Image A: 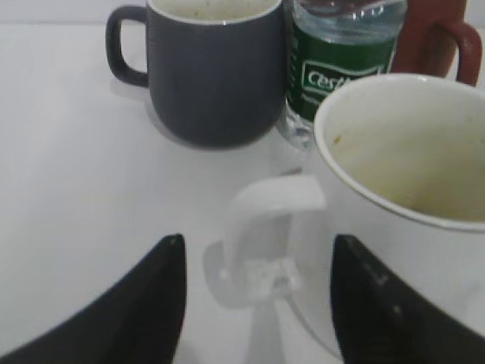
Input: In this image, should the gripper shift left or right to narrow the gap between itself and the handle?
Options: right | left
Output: right
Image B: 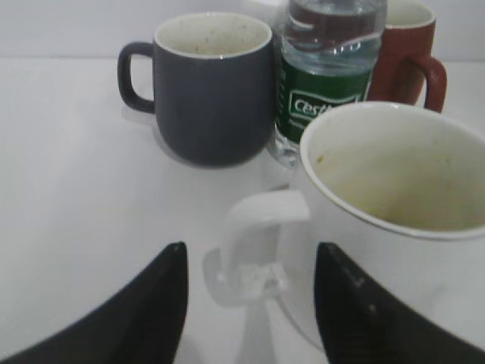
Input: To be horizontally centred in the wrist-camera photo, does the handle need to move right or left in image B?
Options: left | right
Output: left
